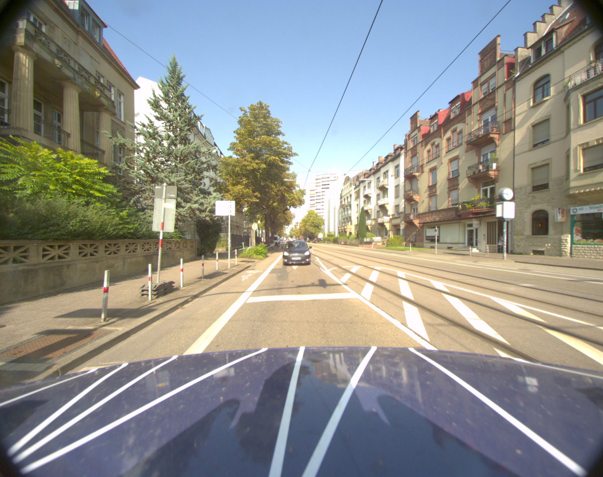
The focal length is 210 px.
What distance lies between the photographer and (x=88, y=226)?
650cm

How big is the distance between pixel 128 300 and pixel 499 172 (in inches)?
1098

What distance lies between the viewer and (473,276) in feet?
30.2

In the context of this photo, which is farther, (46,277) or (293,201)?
(293,201)

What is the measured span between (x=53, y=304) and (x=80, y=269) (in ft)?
4.84

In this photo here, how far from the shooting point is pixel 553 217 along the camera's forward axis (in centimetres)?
1564

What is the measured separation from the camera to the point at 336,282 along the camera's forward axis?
783 centimetres

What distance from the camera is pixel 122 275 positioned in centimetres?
789

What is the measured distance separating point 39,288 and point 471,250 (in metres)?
29.1

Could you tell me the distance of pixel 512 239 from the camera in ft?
60.6

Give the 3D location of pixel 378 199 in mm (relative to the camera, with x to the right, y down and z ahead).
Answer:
(16134, -8896, 45118)

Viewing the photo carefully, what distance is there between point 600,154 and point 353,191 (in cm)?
4742

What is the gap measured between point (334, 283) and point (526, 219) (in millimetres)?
20111

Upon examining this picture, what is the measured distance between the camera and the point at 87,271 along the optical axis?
21.2 ft

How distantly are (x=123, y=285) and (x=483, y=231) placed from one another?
28068 mm

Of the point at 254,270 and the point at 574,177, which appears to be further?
the point at 574,177

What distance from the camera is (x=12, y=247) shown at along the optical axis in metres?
5.17

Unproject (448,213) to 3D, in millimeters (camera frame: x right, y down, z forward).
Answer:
(17678, -3351, 25662)

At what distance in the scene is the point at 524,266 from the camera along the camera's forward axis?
13.2 meters

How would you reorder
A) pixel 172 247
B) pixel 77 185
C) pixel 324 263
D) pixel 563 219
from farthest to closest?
1. pixel 563 219
2. pixel 324 263
3. pixel 172 247
4. pixel 77 185

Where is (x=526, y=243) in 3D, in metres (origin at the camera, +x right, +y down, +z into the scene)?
(18.38, 0.21, 17.42)

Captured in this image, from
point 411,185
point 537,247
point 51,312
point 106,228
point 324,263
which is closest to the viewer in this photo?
point 51,312
